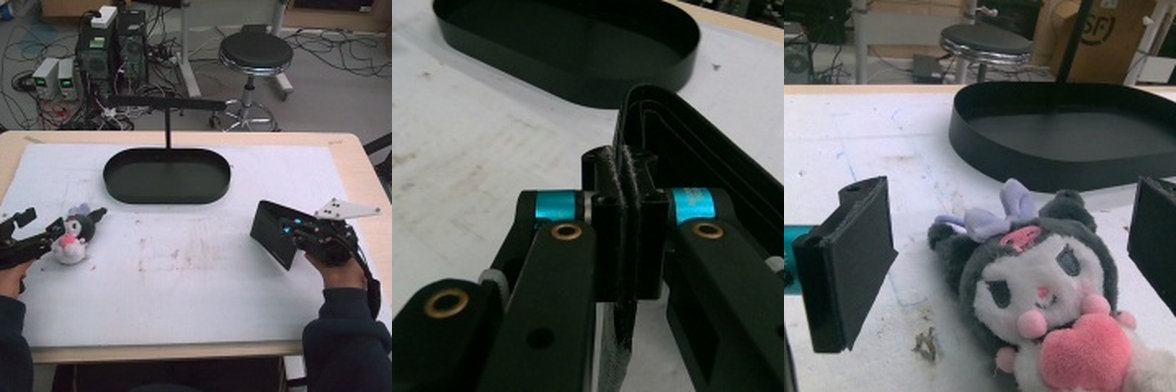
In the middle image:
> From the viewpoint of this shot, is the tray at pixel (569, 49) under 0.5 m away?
Yep.
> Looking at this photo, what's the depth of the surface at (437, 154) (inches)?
10.6 in.
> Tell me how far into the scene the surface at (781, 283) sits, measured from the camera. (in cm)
6.1 cm.
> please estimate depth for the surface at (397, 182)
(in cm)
25.1 cm.
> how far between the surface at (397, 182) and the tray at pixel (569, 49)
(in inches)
8.2 in.
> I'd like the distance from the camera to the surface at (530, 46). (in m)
0.363 m.
